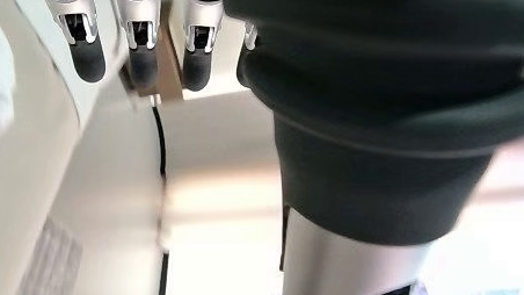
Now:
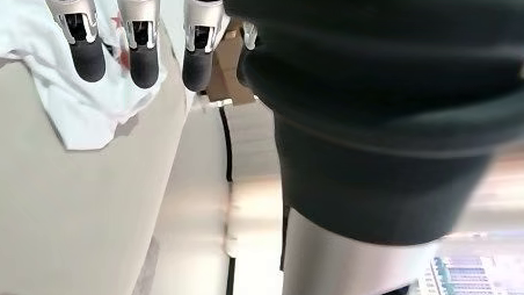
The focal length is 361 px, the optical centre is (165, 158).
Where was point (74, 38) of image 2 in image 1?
on the gripper
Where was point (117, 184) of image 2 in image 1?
out of view
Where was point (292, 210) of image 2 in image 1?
on the gripper
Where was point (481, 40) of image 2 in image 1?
on the gripper
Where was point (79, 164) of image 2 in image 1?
out of view
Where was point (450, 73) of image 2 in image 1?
on the gripper
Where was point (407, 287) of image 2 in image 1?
on the gripper
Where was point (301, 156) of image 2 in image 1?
on the gripper
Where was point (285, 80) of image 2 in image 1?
on the gripper
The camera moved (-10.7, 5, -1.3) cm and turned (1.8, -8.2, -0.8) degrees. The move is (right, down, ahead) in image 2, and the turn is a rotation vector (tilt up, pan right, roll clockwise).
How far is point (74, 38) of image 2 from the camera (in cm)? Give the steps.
Same point in image 1: it moves with the camera, so can't triangulate
Estimated depth ≈ 15.0 cm
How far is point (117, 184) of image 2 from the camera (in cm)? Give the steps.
Same point in image 1: out of view, so can't triangulate
Estimated depth ≈ 47.6 cm
